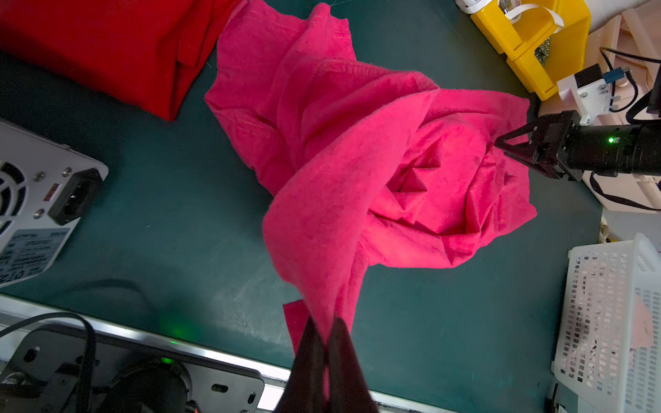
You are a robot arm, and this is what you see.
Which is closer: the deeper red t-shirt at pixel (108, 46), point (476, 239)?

the deeper red t-shirt at pixel (108, 46)

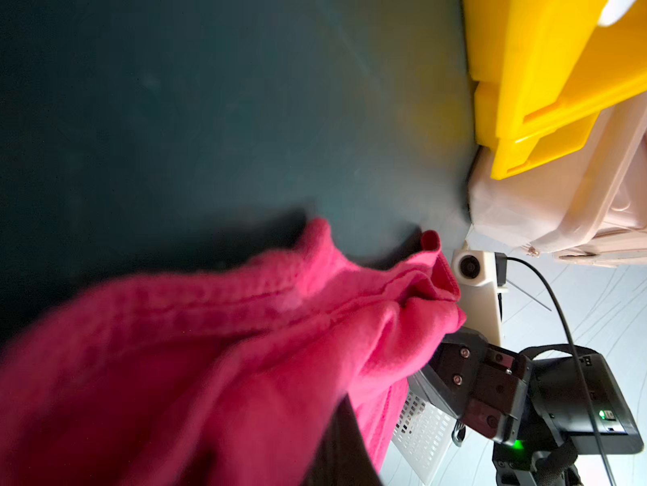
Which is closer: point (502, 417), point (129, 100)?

point (129, 100)

